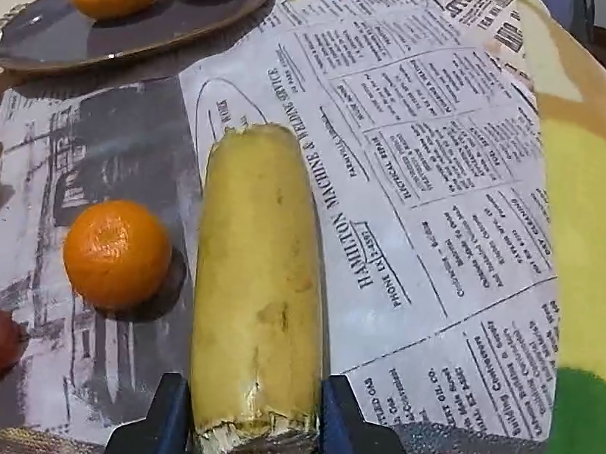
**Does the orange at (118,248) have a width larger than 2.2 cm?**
Yes

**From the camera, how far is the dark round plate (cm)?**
Roughly 26.8 cm

